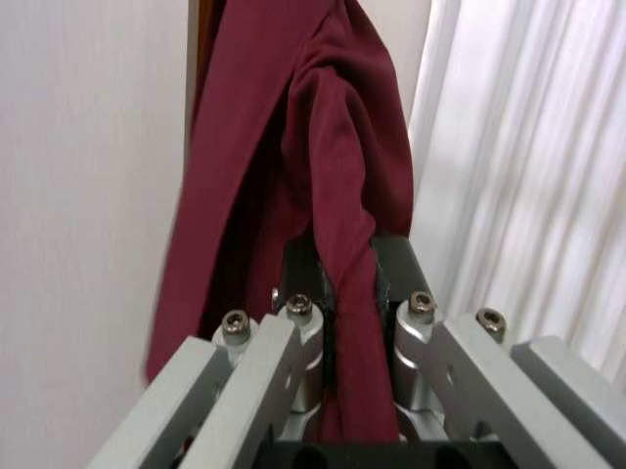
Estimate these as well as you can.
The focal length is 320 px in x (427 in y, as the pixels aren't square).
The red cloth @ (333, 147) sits 111 mm from the camera.
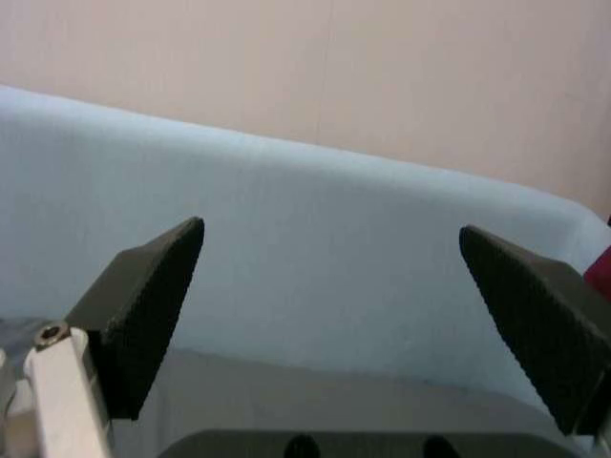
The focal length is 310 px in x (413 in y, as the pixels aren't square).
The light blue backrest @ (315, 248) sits 387 mm from the camera.
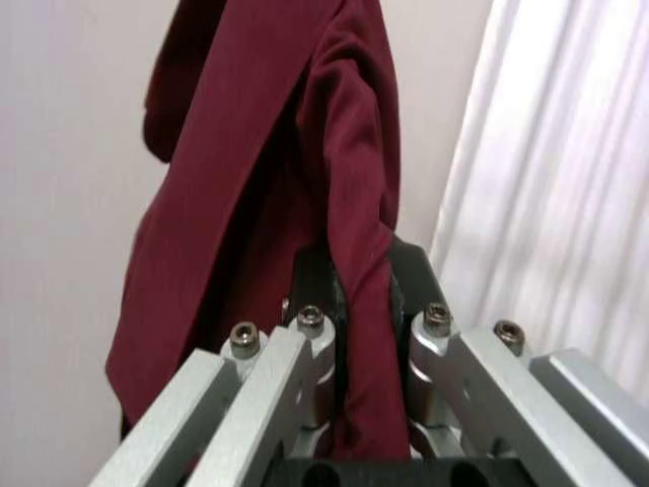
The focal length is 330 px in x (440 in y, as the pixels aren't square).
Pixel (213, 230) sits 143 mm from the camera.
